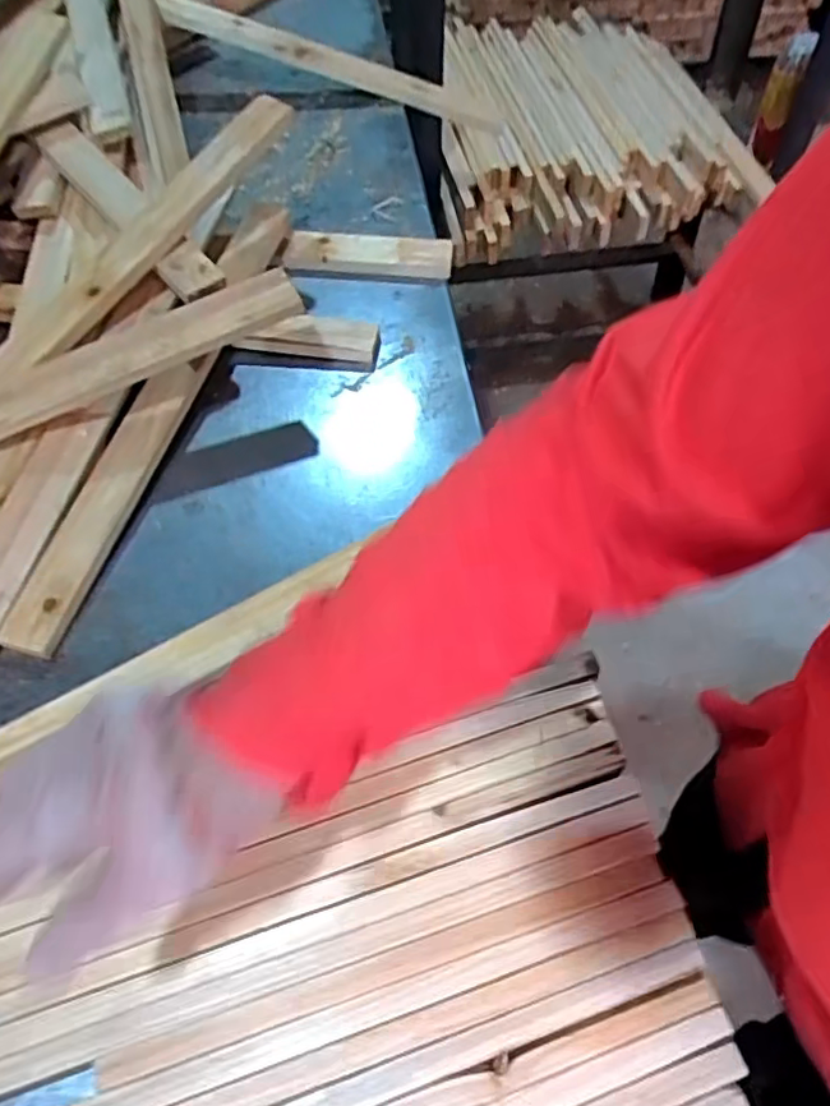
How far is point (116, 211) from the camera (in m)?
0.67
